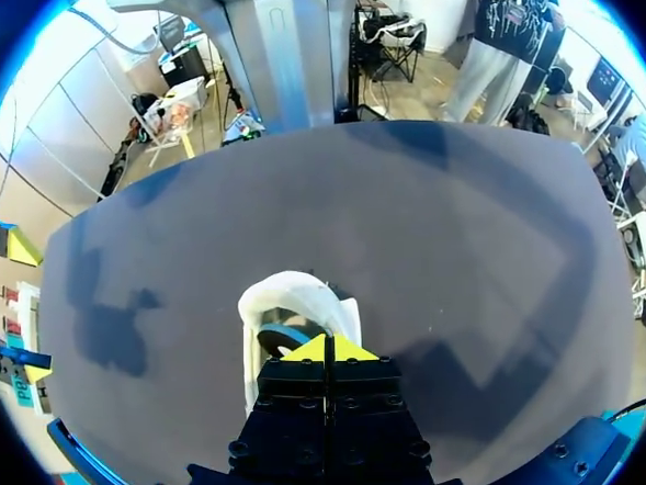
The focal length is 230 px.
(1) From the camera's point of view, which is nearer: the surface at (252, 325) or the surface at (183, 353)?
Solution: The surface at (252, 325), by the look of it.
(2) Is the surface at (364, 69) more remote from the camera than the surface at (399, 183)?
Solution: yes
(3) Estimate the camera's range to the surface at (490, 149). In centimetres, please.
Solution: 28.3 centimeters, roughly.
(4) Estimate the camera's range to the surface at (477, 149). In centimetres, please.
Solution: Its depth is about 28.3 centimeters.
(5) Depth reading at the surface at (239, 323) (centimetres)?
Solution: The depth is 22.1 centimeters.
(6) How much is the distance from the surface at (399, 183) to the surface at (490, 149) (centimetres)?
Solution: 19.6 centimeters or so.
(7) How far does the surface at (252, 325) sit from the surface at (477, 149) (centimetres)?
Solution: I'd say 37.7 centimeters.
